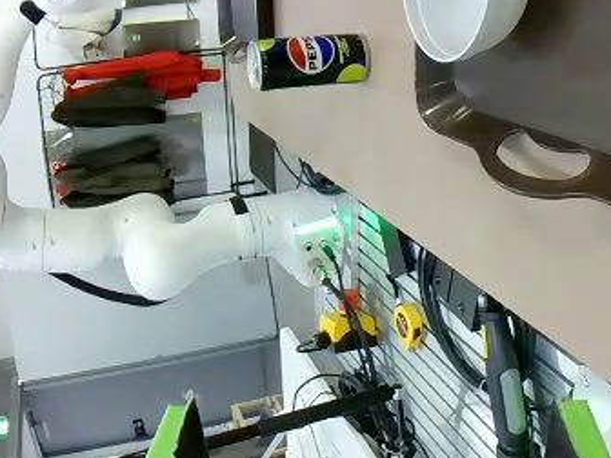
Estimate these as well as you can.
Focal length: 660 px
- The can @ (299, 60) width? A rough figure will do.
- 0.05 m.
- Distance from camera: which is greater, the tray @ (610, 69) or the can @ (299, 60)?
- The can.
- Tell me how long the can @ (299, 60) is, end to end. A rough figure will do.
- 0.12 m.
